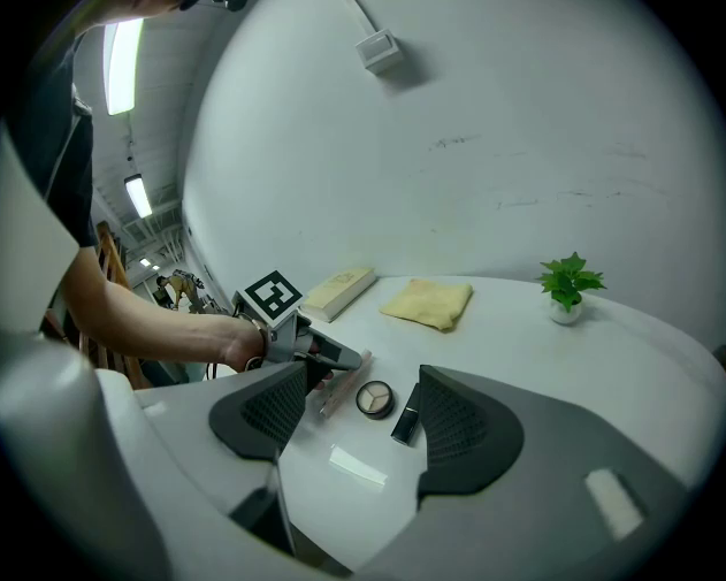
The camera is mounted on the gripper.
Distance of the point at (359,280) from the lens? 19.6 inches or so.
Distance of the point at (472,161) from the lens? 10.7 inches or so.
Distance of the point at (336,262) from the lens? 25.4 inches or so.
Distance of the point at (243,305) from the lens? 7.6 inches or so.
Distance of the point at (298,216) from the lens? 24.4 inches or so.
Distance of the point at (204,278) from the lens? 123.2 inches or so.
